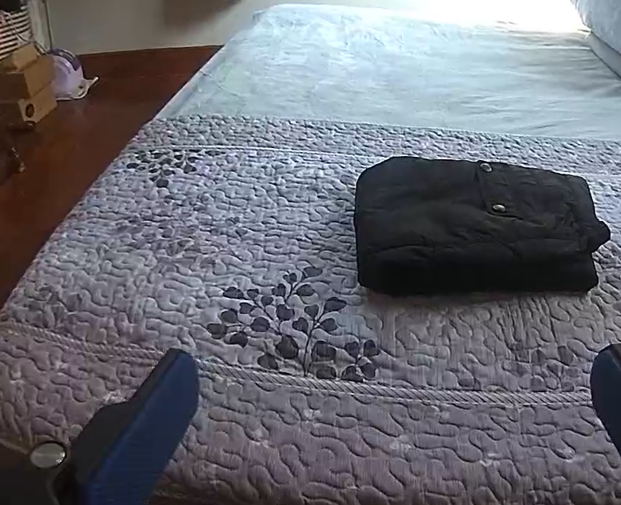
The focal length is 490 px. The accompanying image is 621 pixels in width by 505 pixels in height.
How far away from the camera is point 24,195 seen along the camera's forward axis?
1734 millimetres

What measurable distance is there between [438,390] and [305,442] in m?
0.150

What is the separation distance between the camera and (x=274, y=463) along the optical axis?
43.5 cm

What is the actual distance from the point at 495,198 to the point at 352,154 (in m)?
0.332

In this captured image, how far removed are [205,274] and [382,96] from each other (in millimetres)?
696

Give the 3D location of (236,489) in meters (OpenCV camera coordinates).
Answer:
(-0.077, 0.222, 0.422)

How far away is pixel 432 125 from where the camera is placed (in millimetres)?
1001

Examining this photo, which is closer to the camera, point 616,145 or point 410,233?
point 410,233

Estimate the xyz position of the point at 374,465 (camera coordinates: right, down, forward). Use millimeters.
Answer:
(53, 201, 429)

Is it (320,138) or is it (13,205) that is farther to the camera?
(13,205)

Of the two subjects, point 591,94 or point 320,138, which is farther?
point 591,94

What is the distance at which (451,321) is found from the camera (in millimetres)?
558

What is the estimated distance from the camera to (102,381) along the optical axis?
51.3 centimetres

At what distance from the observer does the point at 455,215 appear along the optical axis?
0.594m

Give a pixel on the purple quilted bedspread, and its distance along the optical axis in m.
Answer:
[315, 386], 0.509 m

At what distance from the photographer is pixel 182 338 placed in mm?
555

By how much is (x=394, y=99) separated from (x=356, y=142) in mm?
256

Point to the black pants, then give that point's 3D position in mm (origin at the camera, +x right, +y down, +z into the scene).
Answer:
(475, 226), at (201, -31, 576)

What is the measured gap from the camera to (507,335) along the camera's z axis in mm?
536
